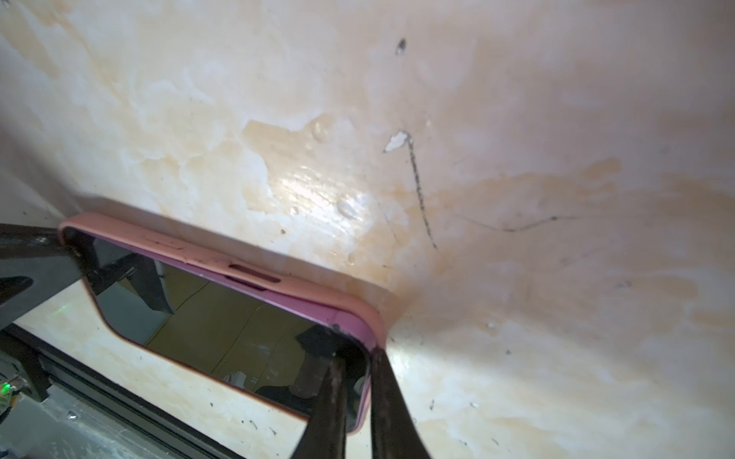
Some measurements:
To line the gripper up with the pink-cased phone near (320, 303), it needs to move 0.5 inches to the left.
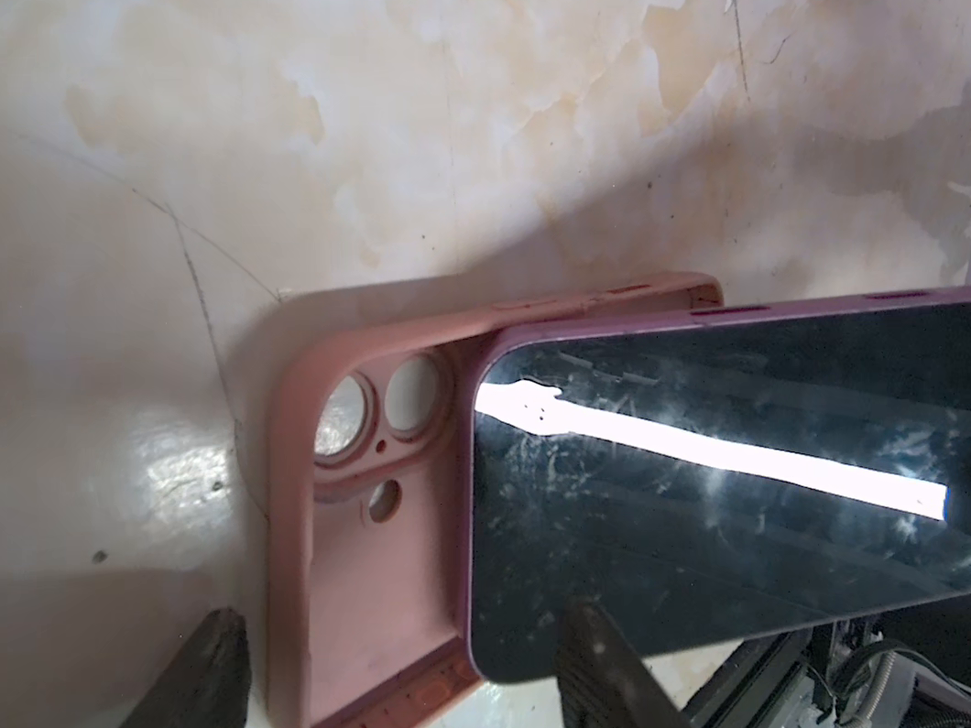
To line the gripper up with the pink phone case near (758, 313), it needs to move 2.9 inches to the right.
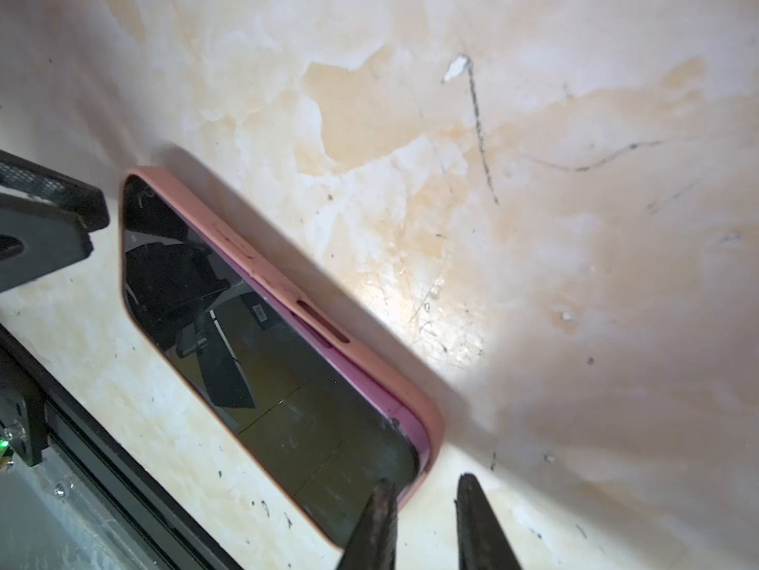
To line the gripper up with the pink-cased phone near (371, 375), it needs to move 0.6 inches to the left.
